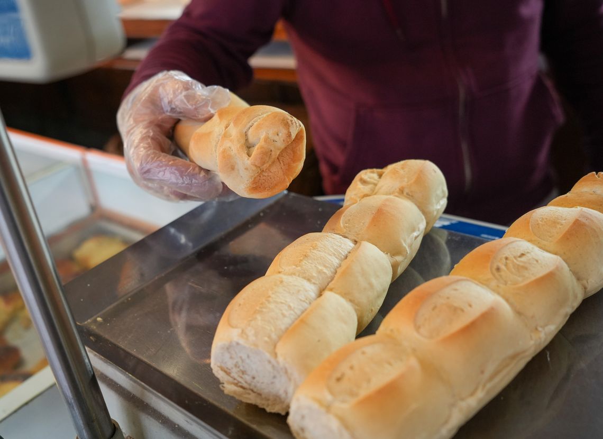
how wide would u say the loaf of bread seen at x=316, y=296 is
In cm, please. No need to be exact. Answer in a sentence.
The loaf of bread seen at x=316, y=296 is roughly 7 cm across.
How much is the width of the transparent plastic glove seen at x=156, y=132 (cm)? No need to be exact. Answer in a sentence.
Width-wise, the transparent plastic glove seen at x=156, y=132 comes in at 11 cm.
How far apart, point to point, are the transparent plastic glove seen at x=156, y=132 and the loaf of bread seen at x=316, y=296 (cm)? No need to be exact. Answer in a sentence.
The estimated distance from the loaf of bread seen at x=316, y=296 to the transparent plastic glove seen at x=156, y=132 is 25 cm.
For this image, determine the depth of the loaf of bread seen at x=316, y=296. In cm, please. No need to be exact. Answer in a sentence.
In this image, the depth of the loaf of bread seen at x=316, y=296 is roughly 54 cm.
